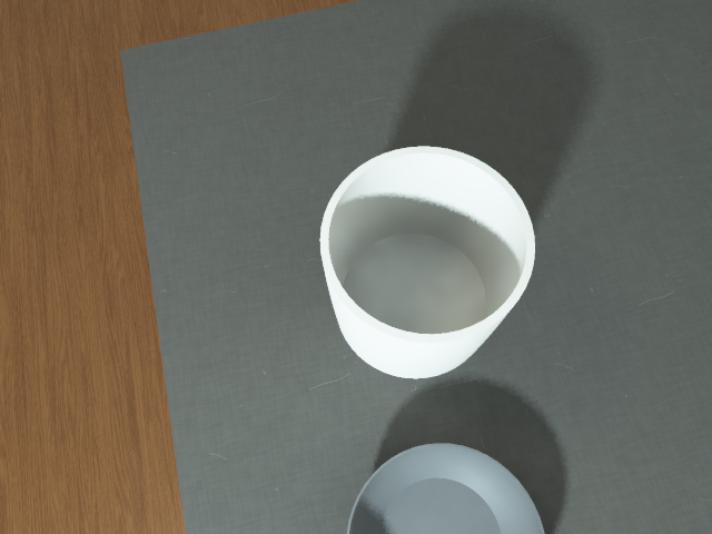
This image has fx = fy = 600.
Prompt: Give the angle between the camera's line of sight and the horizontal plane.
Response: approx. 69 deg

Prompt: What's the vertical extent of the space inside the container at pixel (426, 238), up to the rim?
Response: approx. 0.099 metres

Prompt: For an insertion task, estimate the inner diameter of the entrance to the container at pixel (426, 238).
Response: approx. 0.101 metres

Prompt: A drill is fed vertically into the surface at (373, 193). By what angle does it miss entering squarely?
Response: approx. 89 deg

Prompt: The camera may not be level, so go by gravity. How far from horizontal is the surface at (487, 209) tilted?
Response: approx. 89 deg

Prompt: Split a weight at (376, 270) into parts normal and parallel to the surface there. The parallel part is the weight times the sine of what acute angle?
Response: approx. 0 deg

